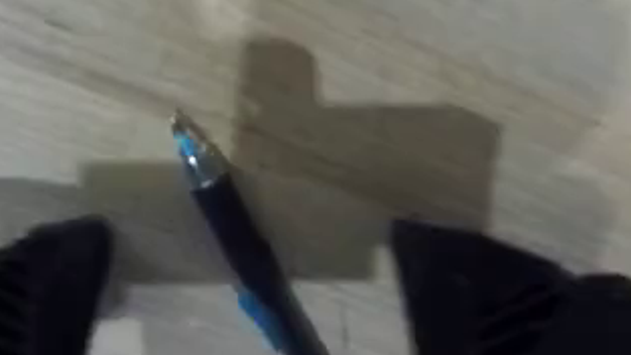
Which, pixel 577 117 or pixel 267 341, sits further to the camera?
pixel 267 341

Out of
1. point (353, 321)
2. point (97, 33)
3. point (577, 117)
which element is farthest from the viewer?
point (353, 321)

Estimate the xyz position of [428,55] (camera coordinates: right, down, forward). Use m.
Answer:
(0.028, -0.030, 0.187)

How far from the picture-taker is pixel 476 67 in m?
0.190

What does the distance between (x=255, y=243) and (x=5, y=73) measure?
79mm

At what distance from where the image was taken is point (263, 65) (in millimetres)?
185

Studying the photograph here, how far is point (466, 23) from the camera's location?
7.26 inches

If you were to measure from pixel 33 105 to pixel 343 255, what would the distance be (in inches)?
3.70

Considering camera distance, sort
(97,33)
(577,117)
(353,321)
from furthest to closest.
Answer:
(353,321) > (577,117) > (97,33)

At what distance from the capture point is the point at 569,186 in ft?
0.679

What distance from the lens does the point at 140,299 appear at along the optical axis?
0.213 m

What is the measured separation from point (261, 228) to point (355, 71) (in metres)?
0.051

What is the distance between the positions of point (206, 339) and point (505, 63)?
0.380ft

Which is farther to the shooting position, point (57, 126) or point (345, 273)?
point (345, 273)

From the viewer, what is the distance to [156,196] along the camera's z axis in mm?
198

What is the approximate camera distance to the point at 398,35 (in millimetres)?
184

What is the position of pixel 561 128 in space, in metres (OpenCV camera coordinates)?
(0.063, -0.013, 0.199)

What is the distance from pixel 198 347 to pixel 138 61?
0.091 metres

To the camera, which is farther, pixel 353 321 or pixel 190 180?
pixel 353 321

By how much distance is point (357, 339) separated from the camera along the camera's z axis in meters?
0.225

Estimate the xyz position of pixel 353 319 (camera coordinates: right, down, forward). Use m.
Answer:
(0.011, 0.042, 0.222)

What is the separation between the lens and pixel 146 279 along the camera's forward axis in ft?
0.688

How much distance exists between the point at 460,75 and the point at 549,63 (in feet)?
0.072
